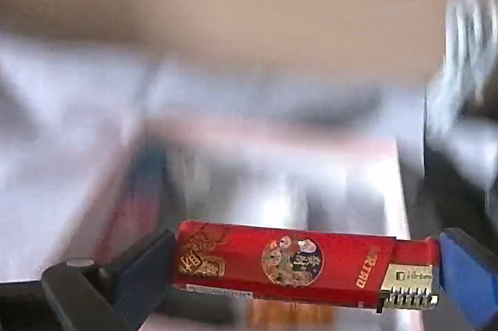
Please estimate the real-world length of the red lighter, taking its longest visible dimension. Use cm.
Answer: 6.8 cm
